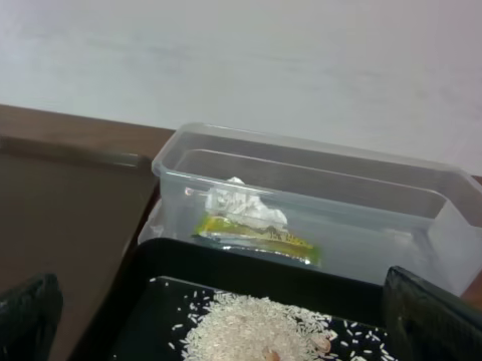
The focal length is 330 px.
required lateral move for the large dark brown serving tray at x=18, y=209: Left.
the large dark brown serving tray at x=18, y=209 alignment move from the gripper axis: 9.1 in left, 4.6 in down.
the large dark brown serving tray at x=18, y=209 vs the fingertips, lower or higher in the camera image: Higher.
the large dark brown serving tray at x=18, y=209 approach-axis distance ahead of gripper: 10.1 in.
